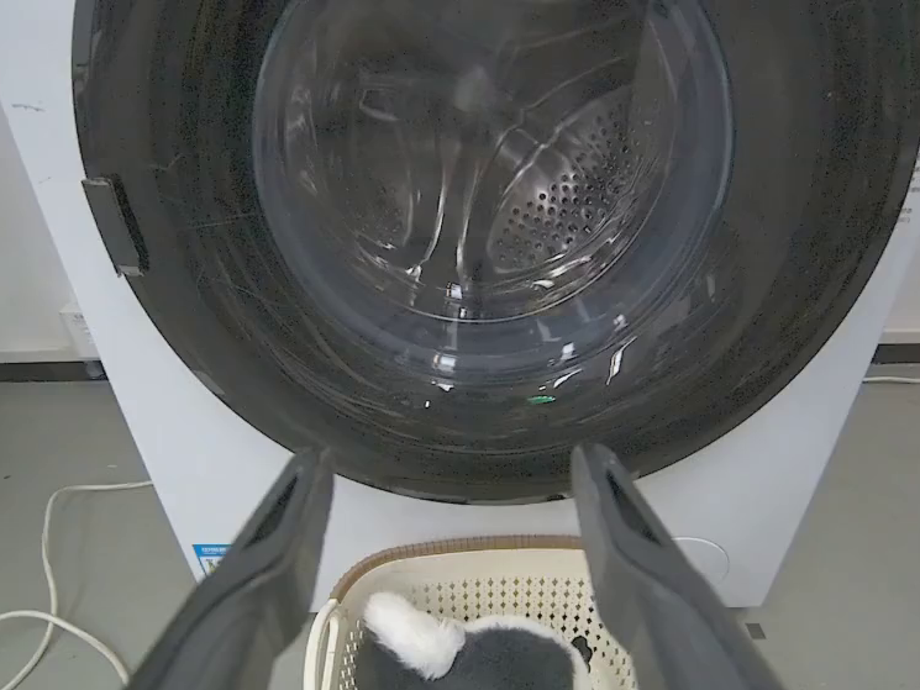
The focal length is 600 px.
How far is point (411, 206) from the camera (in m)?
0.436
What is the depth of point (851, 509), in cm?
79.8
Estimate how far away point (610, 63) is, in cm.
37.4
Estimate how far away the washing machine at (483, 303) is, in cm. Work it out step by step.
Actual size: about 58.8 cm
Edges: (79, 303), (890, 303)
Size in pixels = 890 - 79 = 811 px
Distance from the camera = focal length * actual size / size in pixels = 600 * 58.8 / 811 = 43.5 cm
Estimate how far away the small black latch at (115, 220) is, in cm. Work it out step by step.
Actual size: about 6.0 cm
Edges: (100, 177), (135, 276)
Size in pixels = sqrt((135 - 100)^2 + (276 - 177)^2) = 105 px
Distance from the camera = focal length * actual size / size in pixels = 600 * 6.0 / 105 = 34.3 cm
